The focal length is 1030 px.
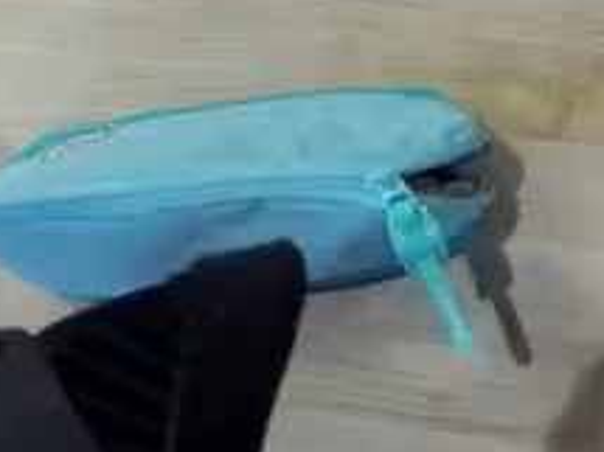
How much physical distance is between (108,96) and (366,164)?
202mm

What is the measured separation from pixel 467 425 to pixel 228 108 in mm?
173

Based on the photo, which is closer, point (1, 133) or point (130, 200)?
point (130, 200)

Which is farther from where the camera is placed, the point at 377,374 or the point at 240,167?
the point at 377,374

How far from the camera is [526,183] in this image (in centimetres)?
45.9

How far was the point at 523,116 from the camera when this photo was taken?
1.533 feet

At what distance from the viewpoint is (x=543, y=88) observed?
0.468 meters

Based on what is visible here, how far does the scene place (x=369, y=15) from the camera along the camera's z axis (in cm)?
50.9

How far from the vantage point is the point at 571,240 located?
17.52 inches

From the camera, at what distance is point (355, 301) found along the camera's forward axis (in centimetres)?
47.4

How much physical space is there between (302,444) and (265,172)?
13.4 centimetres

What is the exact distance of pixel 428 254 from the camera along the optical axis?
1.244 feet

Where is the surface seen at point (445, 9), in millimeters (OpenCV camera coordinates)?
(69, -106, 495)

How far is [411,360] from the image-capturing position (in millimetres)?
458

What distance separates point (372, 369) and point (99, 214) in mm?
134

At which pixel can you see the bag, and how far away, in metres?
[223,195], 0.404 metres

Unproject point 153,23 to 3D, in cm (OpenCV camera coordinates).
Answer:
(-7.3, -10.4, 55.1)
